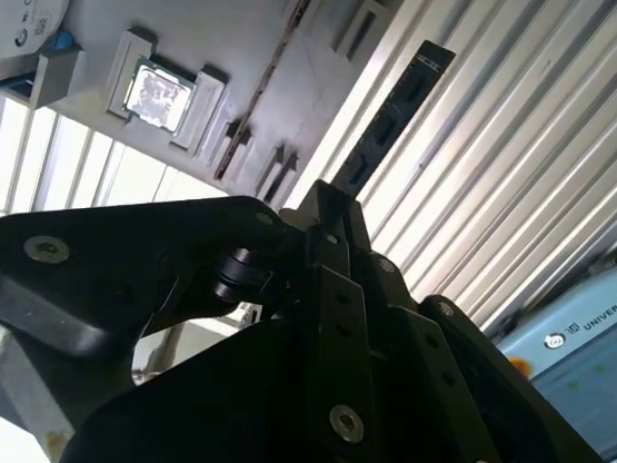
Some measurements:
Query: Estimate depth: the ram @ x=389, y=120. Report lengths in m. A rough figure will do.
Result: 0.14 meters.
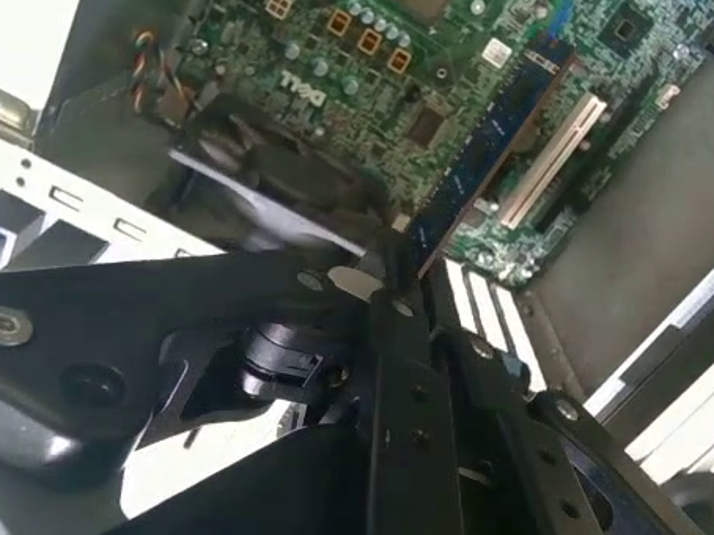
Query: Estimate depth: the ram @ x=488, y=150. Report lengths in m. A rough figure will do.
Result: 0.14 meters.
